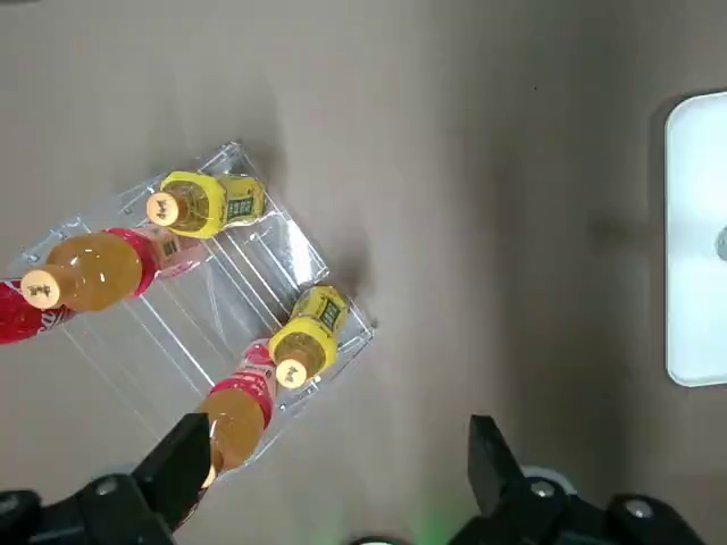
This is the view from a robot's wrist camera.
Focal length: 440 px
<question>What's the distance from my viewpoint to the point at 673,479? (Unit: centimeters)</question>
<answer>about 63.9 centimeters</answer>
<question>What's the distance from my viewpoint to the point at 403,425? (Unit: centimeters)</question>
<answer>about 64.4 centimeters</answer>
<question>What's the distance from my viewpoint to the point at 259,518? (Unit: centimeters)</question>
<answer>about 69.2 centimeters</answer>
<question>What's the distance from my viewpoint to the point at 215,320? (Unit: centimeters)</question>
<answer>about 62.4 centimeters</answer>
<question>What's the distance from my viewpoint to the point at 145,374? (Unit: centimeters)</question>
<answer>about 64.7 centimeters</answer>
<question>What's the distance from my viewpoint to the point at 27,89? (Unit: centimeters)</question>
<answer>about 56.8 centimeters</answer>
